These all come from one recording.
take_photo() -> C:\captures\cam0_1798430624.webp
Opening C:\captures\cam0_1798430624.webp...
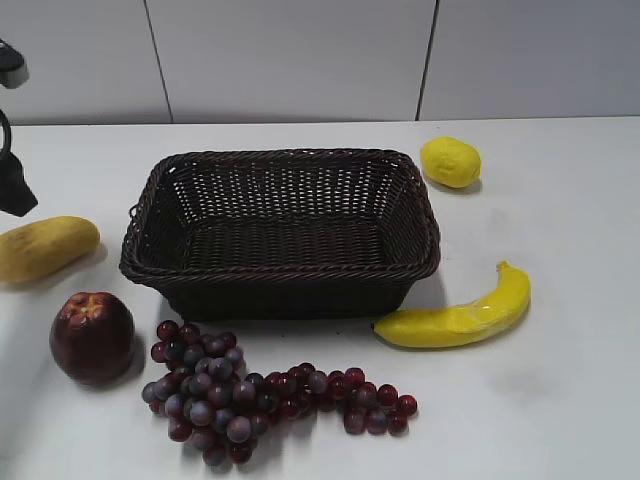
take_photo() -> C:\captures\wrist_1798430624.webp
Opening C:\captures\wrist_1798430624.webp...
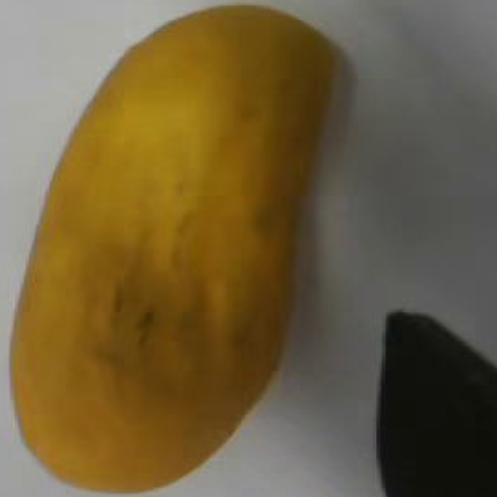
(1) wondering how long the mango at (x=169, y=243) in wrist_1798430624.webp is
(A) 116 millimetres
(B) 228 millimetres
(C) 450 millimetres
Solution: A
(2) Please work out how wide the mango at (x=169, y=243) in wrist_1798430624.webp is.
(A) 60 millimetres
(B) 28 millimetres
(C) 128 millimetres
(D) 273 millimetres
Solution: A
